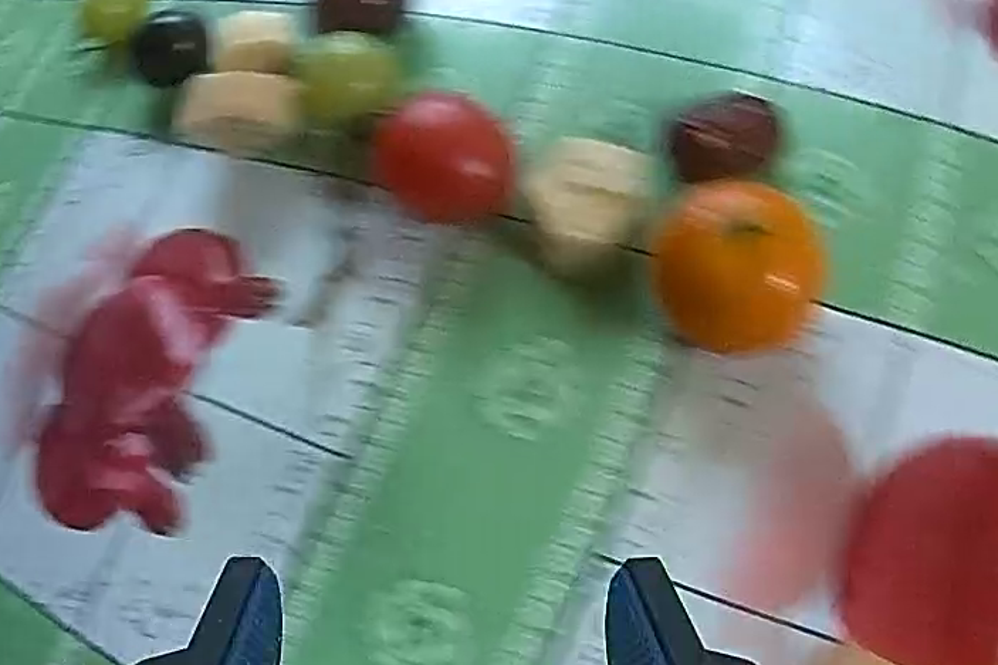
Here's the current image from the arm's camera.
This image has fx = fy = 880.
Determine the distance from the orange at (733, 253) to the green fruit at (347, 73). I need it in cm. Roughly is fine. Just the number.
=> 11
Estimate the green fruit at (347, 73)'s real width, not how big it looks in the image. I need it in cm. Roughly is fine. Just the number.
=> 3
The red tomato at (440, 149) — how wide is it in reality, in cm? Roughly is fine. Just the number.
=> 3
